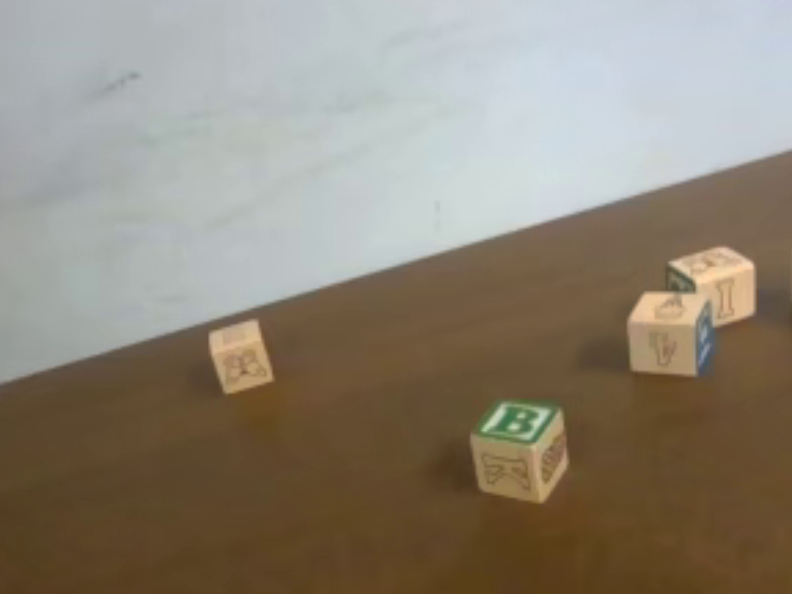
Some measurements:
What's the depth of the butterfly block located at <515, 438> in this frame?
A: 37 cm
B: 23 cm
A

9 cm: is the butterfly block located at <515, 438> wider than that?
A: No
B: Yes
A

